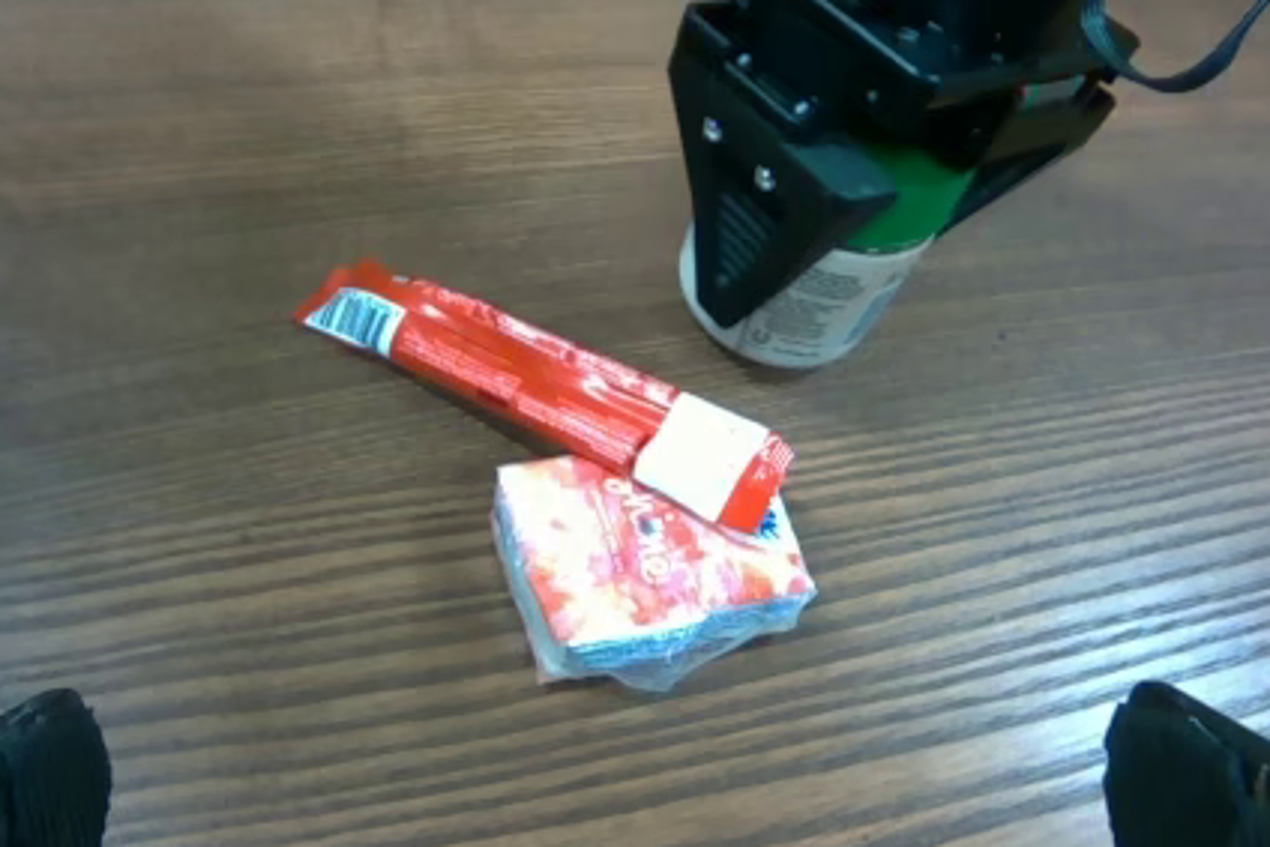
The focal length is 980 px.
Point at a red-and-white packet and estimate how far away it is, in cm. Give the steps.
Position in the image: (657, 435)
Edges: (526, 426), (565, 338)
Apparent size = √((565 - 526)² + (426 - 338)²) = 96 px
True size ≈ 2.6 cm
Depth = focal length × true size / apparent size = 980 × 2.6 / 96 = 26.5 cm
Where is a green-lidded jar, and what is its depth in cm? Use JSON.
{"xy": [810, 324], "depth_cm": 29.1}
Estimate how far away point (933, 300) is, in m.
0.35
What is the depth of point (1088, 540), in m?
0.30
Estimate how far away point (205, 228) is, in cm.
30.7
